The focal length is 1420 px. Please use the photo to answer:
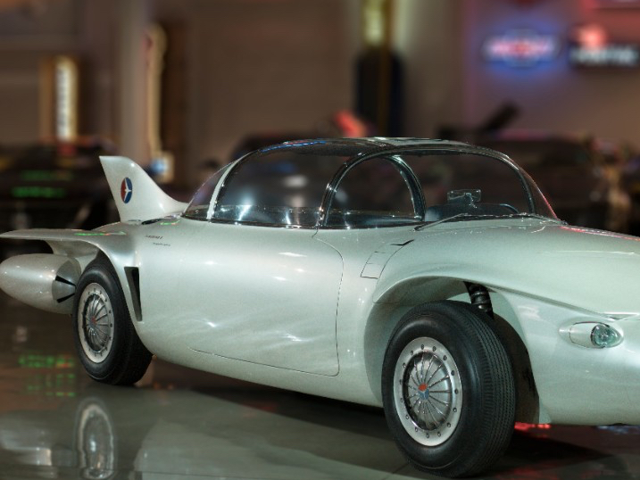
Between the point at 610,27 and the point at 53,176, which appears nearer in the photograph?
the point at 53,176

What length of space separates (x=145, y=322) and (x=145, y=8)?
1553cm

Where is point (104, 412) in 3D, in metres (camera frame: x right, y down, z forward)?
(-0.98, 0.79, 6.61)

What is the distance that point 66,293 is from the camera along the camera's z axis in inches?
300

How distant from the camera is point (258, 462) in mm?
5654

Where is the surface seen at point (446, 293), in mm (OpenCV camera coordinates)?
(505, 216, 5655)

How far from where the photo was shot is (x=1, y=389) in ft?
23.6

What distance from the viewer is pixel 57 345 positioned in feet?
28.3

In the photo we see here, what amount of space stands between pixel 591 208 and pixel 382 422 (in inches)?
272

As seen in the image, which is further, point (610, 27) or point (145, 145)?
point (610, 27)

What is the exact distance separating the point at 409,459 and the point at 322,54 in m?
25.6

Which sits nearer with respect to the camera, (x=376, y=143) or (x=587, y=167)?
(x=376, y=143)

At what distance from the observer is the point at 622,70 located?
93.6 feet

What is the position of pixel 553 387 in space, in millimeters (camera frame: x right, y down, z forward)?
(861, 545, 5208)

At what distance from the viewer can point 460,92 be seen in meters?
28.9

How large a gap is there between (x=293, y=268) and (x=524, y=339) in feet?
3.94

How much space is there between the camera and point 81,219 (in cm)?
1218

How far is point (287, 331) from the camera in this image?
19.9ft

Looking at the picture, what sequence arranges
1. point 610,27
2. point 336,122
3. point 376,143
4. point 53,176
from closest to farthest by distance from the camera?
point 376,143 < point 53,176 < point 336,122 < point 610,27

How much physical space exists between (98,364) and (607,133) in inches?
898

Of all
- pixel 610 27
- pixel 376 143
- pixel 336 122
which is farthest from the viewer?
pixel 610 27

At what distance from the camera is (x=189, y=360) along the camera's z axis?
6.70 metres

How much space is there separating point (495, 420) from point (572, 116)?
2441cm
